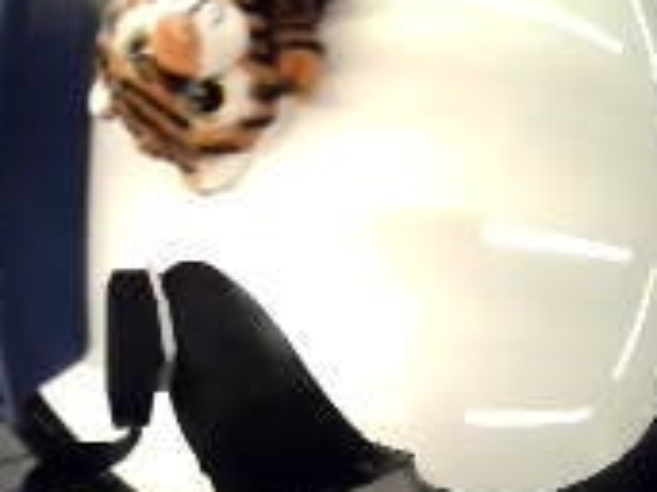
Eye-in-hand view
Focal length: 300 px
(1) Find which of the surface at (x=351, y=263) and the surface at (x=343, y=86) lies farther from the camera.
Solution: The farther one is the surface at (x=351, y=263).
(2) What's the camera depth reading for the surface at (x=267, y=290)? Roughly is fine.
Solution: Maybe 0.18 m.
(3) does the camera sit more than 0.44 m from the surface at (x=366, y=297)
True or false?
Solution: false
(4) I'm trying to tell which is farther from the camera, the surface at (x=117, y=228) or the surface at (x=217, y=121).
Solution: The surface at (x=117, y=228), it's more distant.
(5) Say the depth of the surface at (x=67, y=301). Roughly is fine.
Solution: 0.17 m.
(6) Tell me the distance between the surface at (x=267, y=290) and the surface at (x=117, y=228). Roughly is fine.
Solution: 0.12 m
